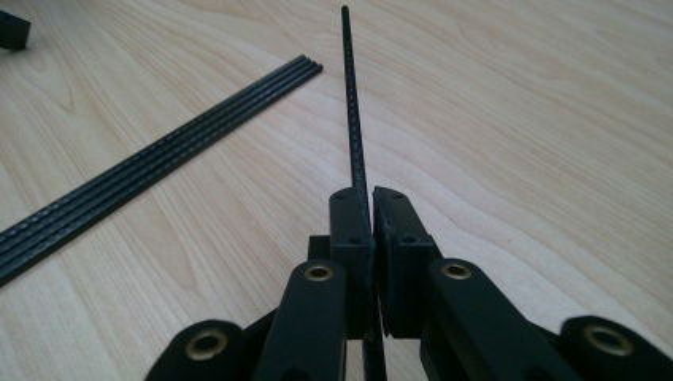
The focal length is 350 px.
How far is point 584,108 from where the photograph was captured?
0.652 ft

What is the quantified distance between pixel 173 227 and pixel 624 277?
204 millimetres

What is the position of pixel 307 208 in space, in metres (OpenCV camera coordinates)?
(-0.014, 0.009, 0.168)

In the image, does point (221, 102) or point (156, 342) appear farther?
point (221, 102)

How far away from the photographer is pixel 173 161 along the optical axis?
0.587 feet

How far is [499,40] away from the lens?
230 millimetres

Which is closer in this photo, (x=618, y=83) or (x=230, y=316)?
(x=230, y=316)

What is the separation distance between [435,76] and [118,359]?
0.216 metres

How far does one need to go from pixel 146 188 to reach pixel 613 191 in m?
0.234

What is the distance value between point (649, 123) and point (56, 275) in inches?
12.32

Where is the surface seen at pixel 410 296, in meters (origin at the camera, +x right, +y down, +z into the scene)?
(0.016, 0.023, 0.076)

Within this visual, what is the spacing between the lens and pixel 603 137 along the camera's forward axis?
0.188m

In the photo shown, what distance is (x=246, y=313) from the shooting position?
0.470ft

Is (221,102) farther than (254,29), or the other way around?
(254,29)

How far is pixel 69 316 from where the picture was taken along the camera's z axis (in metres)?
0.144

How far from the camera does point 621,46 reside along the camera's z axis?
0.226 m

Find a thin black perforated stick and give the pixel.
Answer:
(353,102)

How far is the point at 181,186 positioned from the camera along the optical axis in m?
0.175
